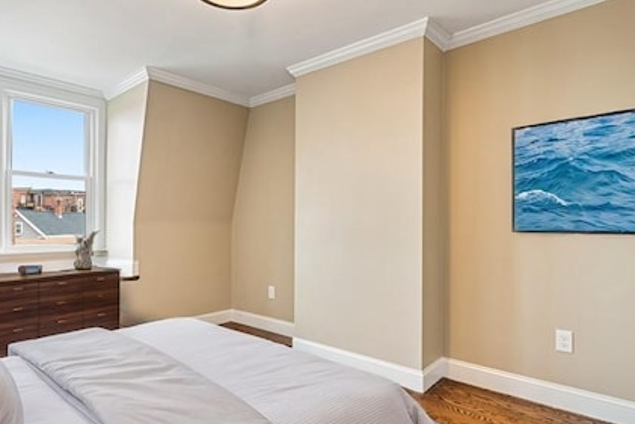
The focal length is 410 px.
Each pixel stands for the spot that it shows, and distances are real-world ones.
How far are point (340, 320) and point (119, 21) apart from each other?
110 inches

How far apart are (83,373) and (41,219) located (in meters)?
3.05

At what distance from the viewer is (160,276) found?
4203mm

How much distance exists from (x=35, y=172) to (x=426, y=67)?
3.63 meters

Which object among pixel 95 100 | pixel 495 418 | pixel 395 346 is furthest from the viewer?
pixel 95 100

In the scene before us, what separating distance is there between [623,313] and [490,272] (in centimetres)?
78

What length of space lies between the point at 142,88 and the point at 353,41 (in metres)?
2.03

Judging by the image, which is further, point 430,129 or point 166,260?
point 166,260

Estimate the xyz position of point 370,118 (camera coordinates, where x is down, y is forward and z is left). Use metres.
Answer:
(-0.72, 3.30, -0.40)

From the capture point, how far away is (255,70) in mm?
3868

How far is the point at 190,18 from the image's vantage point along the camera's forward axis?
289 cm

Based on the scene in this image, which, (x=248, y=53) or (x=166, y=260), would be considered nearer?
(x=248, y=53)

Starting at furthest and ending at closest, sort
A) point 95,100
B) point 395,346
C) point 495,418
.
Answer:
point 95,100
point 395,346
point 495,418

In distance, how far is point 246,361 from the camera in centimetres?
182

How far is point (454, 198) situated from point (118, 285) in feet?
9.94

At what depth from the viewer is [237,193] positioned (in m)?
4.92

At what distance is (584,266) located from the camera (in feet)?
8.93

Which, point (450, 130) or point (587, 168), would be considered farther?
point (450, 130)

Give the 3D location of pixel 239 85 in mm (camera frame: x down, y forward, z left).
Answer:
(-1293, 4283, 823)

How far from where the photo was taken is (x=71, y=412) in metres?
1.31

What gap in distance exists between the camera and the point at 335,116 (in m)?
3.52

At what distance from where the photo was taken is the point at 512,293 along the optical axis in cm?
297

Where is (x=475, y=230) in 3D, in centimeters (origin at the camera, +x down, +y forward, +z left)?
(15, 315, -117)
